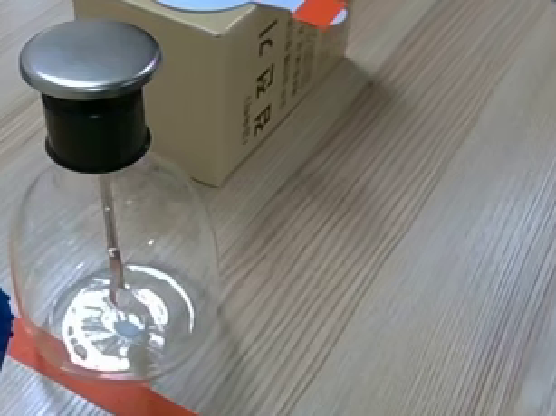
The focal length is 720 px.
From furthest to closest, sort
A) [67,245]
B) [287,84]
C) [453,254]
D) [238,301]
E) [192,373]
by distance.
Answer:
1. [287,84]
2. [453,254]
3. [238,301]
4. [192,373]
5. [67,245]

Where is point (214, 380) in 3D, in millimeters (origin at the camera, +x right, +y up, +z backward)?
(-30, -82, -333)

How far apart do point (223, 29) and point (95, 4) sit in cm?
7.7

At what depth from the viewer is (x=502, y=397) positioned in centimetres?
33.7

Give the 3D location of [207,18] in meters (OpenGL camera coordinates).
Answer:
(-0.036, 0.095, -0.366)

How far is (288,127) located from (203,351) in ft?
0.605

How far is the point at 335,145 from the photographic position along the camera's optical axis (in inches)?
18.29

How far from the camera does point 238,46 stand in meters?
0.378

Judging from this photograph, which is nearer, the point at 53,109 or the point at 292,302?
the point at 53,109

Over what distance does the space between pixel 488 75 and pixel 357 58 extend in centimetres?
9.4

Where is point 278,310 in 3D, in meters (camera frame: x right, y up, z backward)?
(0.000, -0.053, -0.366)

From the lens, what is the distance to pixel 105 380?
12.91 inches

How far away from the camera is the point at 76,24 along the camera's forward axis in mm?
263

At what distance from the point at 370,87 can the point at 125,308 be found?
277 mm

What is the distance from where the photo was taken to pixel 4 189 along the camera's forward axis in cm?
41.8

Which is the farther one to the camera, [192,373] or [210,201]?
[210,201]

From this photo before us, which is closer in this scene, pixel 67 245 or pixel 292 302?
pixel 67 245

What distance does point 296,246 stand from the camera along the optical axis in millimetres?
399

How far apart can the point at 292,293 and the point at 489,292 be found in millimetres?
106

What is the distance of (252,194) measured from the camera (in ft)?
1.401

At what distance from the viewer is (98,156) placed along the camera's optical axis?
0.261 metres

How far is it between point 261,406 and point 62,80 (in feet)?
0.567

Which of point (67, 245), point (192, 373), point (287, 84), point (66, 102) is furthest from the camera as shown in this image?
point (287, 84)
